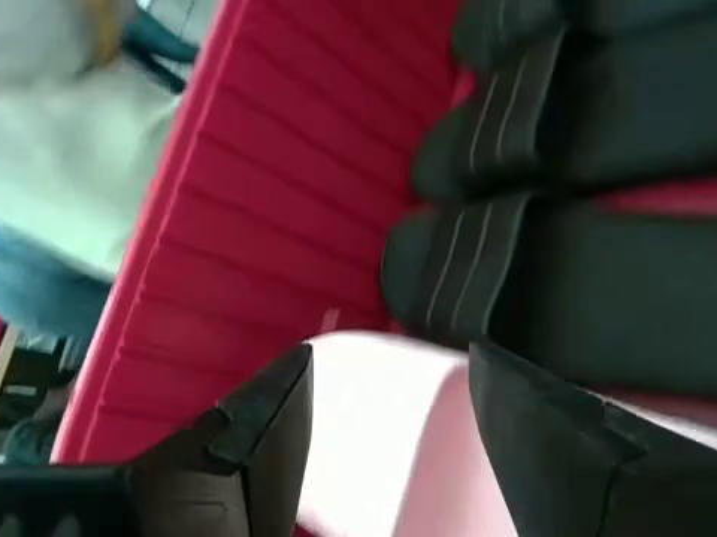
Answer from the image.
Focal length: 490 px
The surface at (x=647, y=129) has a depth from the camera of 269 millimeters.
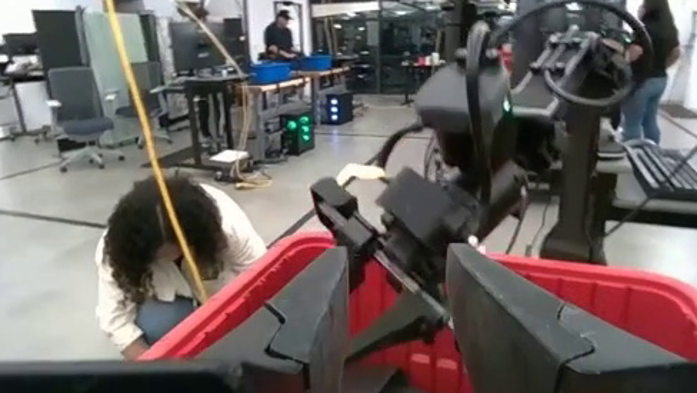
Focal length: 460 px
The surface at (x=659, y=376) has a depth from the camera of 42 millimeters.
